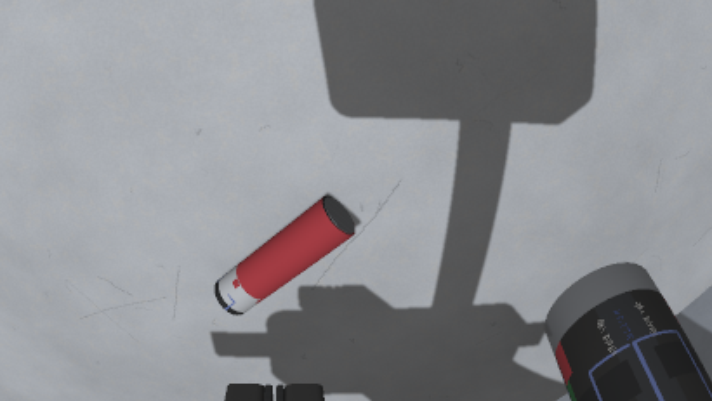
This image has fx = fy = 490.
Question: How far is the battery at column 285, row 256 from me, looking through this camera?
Answer: Around 14.1cm

Question: What's the z-distance of the bottle at column 643, row 396 from the camera?
Answer: Around 13.2cm

Question: What's the distance to point column 702, row 172 from the camera position?
Answer: Around 15.3cm

Question: If I drew a straight line from the battery at column 285, row 256 to point column 678, row 134, how long would it be?
Answer: Around 13.7cm

Question: From where the camera sits, does point column 117, row 374 lie nearer than point column 678, row 134? True or false?
Answer: False

Question: Range to point column 695, row 21?
Answer: Around 11.9cm

Question: checking depth order, point column 26, row 84 or point column 707, row 209 nearer the camera?
Answer: Point column 26, row 84

Question: Any idea how far the bottle at column 643, row 396 is from point column 695, row 21?
Answer: Around 11.7cm

